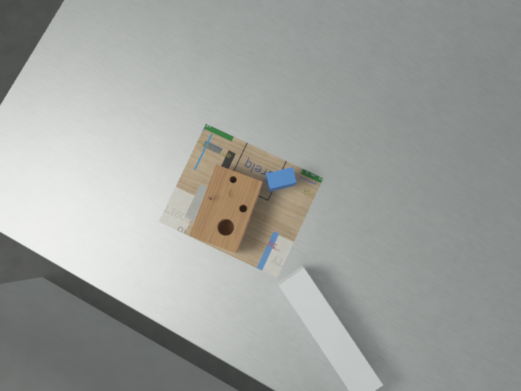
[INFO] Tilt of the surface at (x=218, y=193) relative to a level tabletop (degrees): 0
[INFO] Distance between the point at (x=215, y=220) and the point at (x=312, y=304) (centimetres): 24
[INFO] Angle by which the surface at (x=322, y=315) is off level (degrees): 0
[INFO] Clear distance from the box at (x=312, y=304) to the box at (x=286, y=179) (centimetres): 16
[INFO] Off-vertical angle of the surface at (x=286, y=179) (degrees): 90
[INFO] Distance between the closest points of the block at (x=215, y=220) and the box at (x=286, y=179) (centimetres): 1
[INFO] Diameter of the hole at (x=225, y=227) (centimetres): 3
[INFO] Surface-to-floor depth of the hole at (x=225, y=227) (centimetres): 5
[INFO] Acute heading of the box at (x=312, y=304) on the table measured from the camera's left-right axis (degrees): 56
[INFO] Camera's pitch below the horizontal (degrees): 86
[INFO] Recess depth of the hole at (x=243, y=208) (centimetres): 3
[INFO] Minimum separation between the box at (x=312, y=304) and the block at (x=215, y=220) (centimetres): 10
